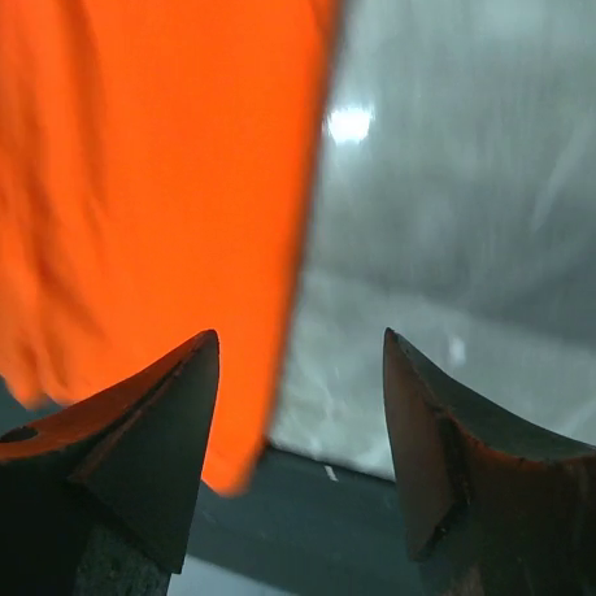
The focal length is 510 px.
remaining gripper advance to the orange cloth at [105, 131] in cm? 6.7
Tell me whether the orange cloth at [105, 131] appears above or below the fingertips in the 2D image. above
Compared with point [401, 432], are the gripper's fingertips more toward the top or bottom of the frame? top
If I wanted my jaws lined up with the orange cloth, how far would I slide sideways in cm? left by 6.7
